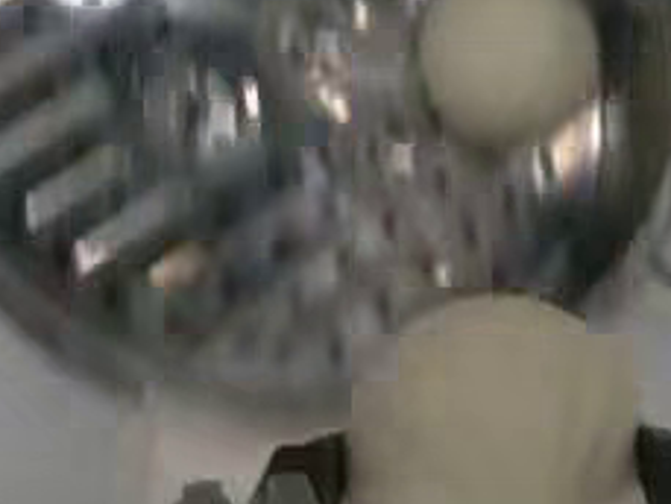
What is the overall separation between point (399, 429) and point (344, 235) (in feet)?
0.528

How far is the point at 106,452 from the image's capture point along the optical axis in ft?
1.606

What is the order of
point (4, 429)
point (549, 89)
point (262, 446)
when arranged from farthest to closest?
1. point (4, 429)
2. point (549, 89)
3. point (262, 446)

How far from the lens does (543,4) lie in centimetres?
36.9

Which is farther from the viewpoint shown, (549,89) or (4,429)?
(4,429)

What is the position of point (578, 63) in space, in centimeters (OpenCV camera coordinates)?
(9.6, -7.4, 37.0)

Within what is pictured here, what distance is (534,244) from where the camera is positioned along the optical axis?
1.264 feet

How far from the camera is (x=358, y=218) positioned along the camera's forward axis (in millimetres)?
385

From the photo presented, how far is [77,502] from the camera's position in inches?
19.00

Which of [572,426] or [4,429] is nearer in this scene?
[572,426]

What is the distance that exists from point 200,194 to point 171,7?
7.4cm

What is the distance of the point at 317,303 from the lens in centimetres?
37.7

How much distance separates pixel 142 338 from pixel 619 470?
7.49 inches

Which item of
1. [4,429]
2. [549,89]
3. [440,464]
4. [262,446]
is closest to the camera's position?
[440,464]

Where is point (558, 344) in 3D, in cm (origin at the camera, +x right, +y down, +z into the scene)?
(5.4, 2.2, 23.1)

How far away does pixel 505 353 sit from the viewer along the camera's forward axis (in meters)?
0.230

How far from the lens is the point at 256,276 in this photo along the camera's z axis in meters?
0.372

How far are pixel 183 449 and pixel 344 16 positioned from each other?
0.616 ft

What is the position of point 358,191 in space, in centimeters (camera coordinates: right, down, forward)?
(1.1, -2.4, 38.6)

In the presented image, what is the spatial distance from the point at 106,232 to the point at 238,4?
0.104 m

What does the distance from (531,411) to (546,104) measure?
0.575 feet

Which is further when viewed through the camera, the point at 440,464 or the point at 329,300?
the point at 329,300

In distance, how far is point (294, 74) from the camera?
38.7 centimetres
